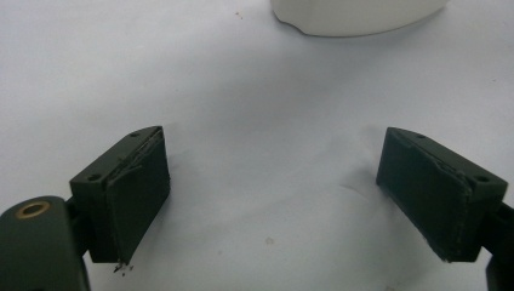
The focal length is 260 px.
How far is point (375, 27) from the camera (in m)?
0.137
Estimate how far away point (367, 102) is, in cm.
11.9
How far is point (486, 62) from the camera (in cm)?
12.9
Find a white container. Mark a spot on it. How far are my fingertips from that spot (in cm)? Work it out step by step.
Where the fingertips would meet: pixel (280, 150), depth ~ 11.2 cm
White container: pixel (358, 13), depth ~ 14.1 cm
Forward = object depth - fingertip depth = 14.1 - 11.2 = 2.9 cm
Right of the fingertips ~ 4.5 cm
Down from the fingertips ~ -7.3 cm
Straight-line distance = sqrt(forward**2 + right**2 + down**2) = sqrt(2.9**2 + 4.5**2 + (-7.3)**2) = 9.1 cm
